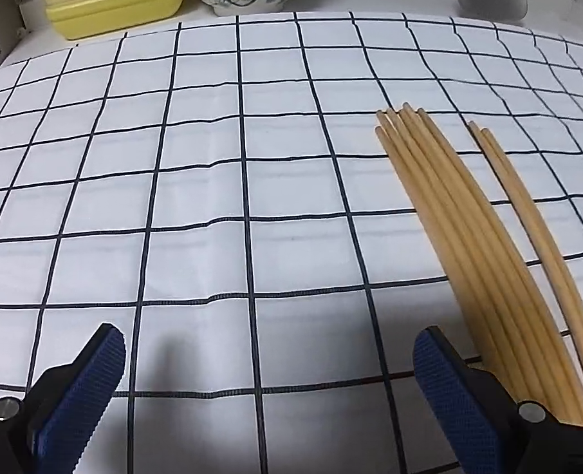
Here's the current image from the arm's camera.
Q: How long would a straight line from the surface at (398, 325) to the surface at (112, 226) be?
1) 13.6 centimetres
2) 6.8 centimetres
A: 1
Q: From this vantage point, how far off is the surface at (90, 359)?
1) 42.8 centimetres
2) 8.7 centimetres
3) 14.8 centimetres
4) 25.2 centimetres
A: 2
Q: Which one is closer up, the surface at (482, 75) or the surface at (141, 21)?
1) the surface at (141, 21)
2) the surface at (482, 75)
A: 2
Q: Which is the closer of the two, the surface at (398, 325) or the surface at (112, 226)?
1) the surface at (398, 325)
2) the surface at (112, 226)
A: 1
Q: Looking at this photo, what's the depth of the surface at (121, 169)?
1) 91.7 centimetres
2) 197.6 centimetres
3) 19.7 centimetres
4) 42.5 centimetres
A: 3
Q: Guess how far the surface at (38, 328) is from the lens.
1) 28.0 centimetres
2) 9.9 centimetres
3) 14.0 centimetres
4) 19.8 centimetres
A: 3
Q: Please determine how far apart the surface at (141, 21) and the surface at (90, 359) are.
1) 33.4 centimetres
2) 19.3 centimetres
3) 57.9 centimetres
A: 1
